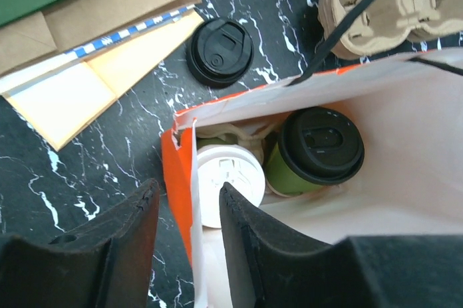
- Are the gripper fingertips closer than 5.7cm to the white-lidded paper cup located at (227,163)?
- No.
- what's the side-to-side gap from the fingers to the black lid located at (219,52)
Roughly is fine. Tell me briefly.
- Estimate: 4cm right.
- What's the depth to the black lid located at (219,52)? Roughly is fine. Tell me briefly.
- 37cm from the camera.
